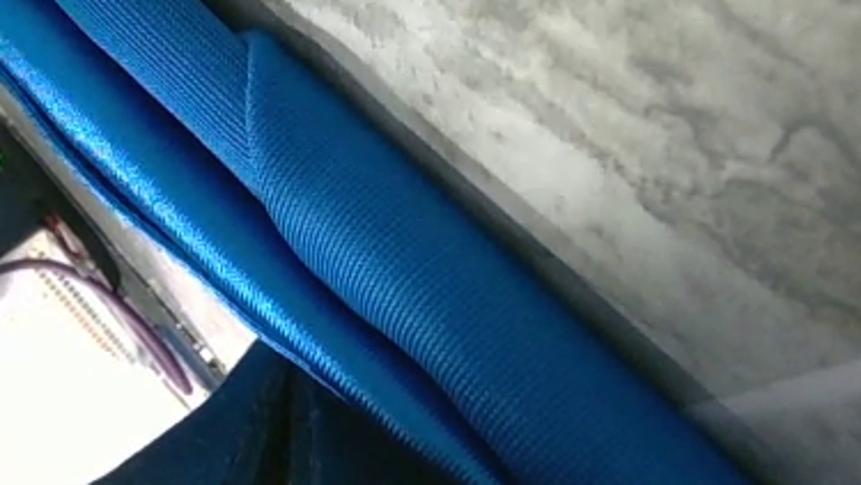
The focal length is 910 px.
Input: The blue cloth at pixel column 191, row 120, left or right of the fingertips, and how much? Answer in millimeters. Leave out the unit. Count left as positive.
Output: 9
